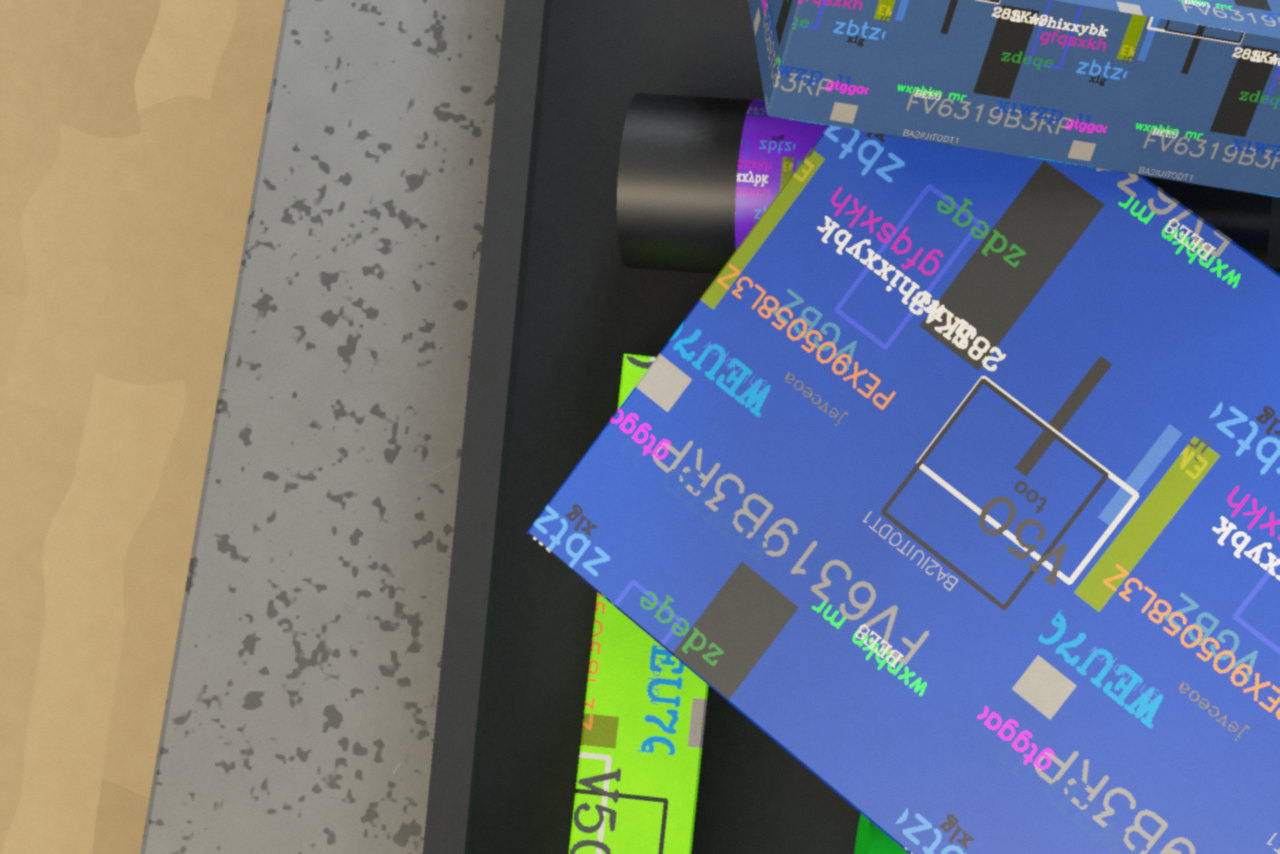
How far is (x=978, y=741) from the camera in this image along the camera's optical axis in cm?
89.8

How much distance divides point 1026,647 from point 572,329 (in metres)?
0.23

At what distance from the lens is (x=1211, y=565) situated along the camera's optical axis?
0.88m

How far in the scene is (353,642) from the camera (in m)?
1.03

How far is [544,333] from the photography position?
3.453 feet

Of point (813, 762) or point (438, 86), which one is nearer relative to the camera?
point (813, 762)

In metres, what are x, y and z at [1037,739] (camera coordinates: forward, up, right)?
(0.892, -0.094, 0.119)

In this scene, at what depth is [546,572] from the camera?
3.406 feet

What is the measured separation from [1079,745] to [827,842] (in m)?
0.16

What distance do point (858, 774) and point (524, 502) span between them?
189 mm

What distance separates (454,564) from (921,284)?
17.8cm

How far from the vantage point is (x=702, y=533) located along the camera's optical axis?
932 millimetres

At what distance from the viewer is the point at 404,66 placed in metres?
1.07

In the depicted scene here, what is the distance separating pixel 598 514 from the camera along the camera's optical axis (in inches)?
37.17

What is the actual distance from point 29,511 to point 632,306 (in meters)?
0.96

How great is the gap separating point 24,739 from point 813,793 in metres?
0.99

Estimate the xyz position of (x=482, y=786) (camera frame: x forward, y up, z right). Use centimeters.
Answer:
(102.5, -12.4, -5.4)

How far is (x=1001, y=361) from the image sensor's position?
2.974 ft

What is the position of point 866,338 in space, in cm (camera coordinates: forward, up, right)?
(92.1, 2.7, 7.0)

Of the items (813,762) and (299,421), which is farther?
(299,421)

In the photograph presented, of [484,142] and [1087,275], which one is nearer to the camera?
[1087,275]
